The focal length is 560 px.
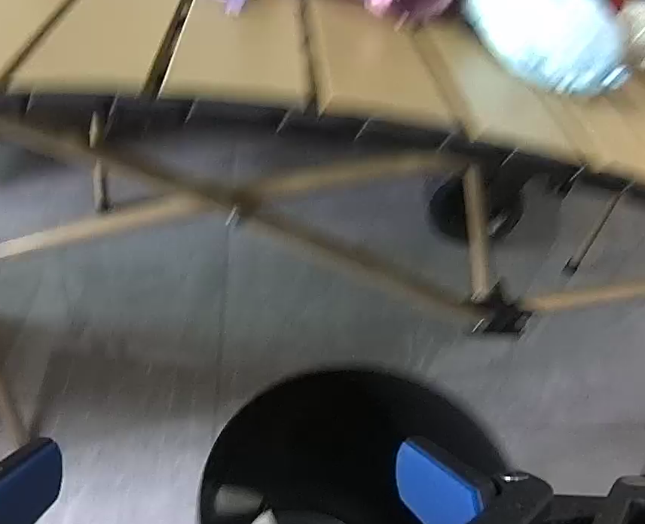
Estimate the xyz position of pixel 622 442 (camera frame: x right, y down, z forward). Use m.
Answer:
(0.462, 0.256, 0.731)

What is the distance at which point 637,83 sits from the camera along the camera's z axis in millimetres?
325

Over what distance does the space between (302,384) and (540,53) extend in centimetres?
26.3

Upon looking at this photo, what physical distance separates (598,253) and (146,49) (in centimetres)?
104.1

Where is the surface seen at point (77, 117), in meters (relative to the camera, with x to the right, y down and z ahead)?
(-0.088, -0.055, 0.189)

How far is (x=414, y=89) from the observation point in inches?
8.85

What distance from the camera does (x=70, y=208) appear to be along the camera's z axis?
0.85m

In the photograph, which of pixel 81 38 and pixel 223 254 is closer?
pixel 81 38

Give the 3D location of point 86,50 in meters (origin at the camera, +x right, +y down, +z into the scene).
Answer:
(-0.095, -0.091, 0.208)

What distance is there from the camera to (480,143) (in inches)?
8.17

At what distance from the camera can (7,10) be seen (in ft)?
0.78

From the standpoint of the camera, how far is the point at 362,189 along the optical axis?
39.91 inches

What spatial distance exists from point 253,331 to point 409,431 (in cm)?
36.0

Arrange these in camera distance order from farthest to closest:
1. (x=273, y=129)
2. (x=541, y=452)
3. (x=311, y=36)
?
(x=541, y=452)
(x=311, y=36)
(x=273, y=129)

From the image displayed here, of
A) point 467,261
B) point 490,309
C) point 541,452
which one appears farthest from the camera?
point 467,261

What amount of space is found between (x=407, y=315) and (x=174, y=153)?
0.51 meters

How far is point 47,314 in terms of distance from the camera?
27.34 inches

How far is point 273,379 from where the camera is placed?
2.291 feet

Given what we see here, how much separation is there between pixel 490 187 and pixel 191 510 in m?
0.64

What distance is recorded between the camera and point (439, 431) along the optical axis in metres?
0.41

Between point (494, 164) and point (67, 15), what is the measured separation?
207mm

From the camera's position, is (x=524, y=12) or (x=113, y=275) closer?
(x=524, y=12)

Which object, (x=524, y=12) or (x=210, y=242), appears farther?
(x=210, y=242)
